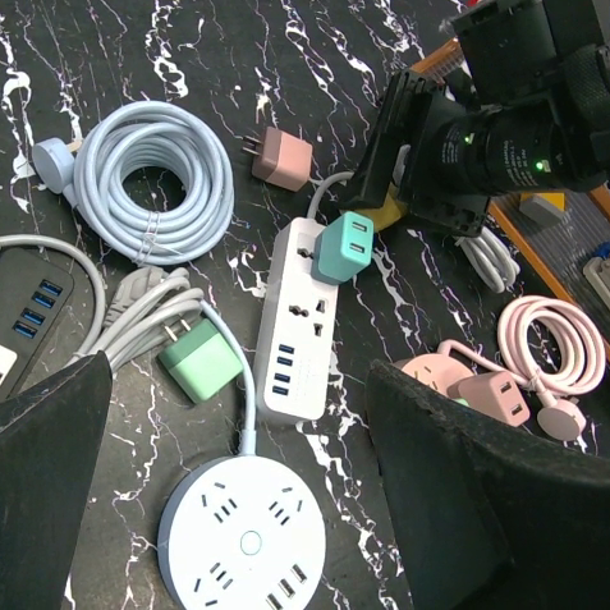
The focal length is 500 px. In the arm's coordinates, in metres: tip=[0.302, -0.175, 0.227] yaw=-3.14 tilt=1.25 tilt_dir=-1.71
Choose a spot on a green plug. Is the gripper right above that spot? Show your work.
Green plug: pixel (201, 359)
Where the gripper would land: (118, 434)
Error right in the picture ~ 0.047 m
Error up in the picture ~ 0.049 m
Picture right, in the arm's axes = (cos(yaw), sin(yaw)) = (cos(-3.14), sin(-3.14)) = (-1.000, -0.002)
Picture up, in the arm's axes = (-sin(yaw), cos(yaw)) = (0.002, -1.000)
Move = error right * picture right + error up * picture up = 0.047 * (-1.000, -0.002) + 0.049 * (0.002, -1.000) = (-0.047, -0.049) m
Goal = tip + move = (0.302, -0.175) + (-0.047, -0.049) = (0.255, -0.224) m
Distance to move = sqrt((-0.047)**2 + (-0.049)**2) = 0.068 m
Lined up (within 0.02 m)? 0.068 >= 0.02, so no
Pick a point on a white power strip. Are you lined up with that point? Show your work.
White power strip: pixel (294, 344)
Where the gripper would land: (118, 434)
Error right in the picture ~ 0.117 m
Error up in the picture ~ 0.067 m
Picture right, in the arm's axes = (cos(yaw), sin(yaw)) = (cos(-3.14), sin(-3.14)) = (-1.000, -0.002)
Picture up, in the arm's axes = (-sin(yaw), cos(yaw)) = (0.002, -1.000)
Move = error right * picture right + error up * picture up = 0.117 * (-1.000, -0.002) + 0.067 * (0.002, -1.000) = (-0.117, -0.067) m
Goal = tip + move = (0.302, -0.175) + (-0.117, -0.067) = (0.185, -0.242) m
Distance to move = sqrt((-0.117)**2 + (-0.067)**2) = 0.135 m
Lined up (within 0.02 m)? 0.135 >= 0.02, so no
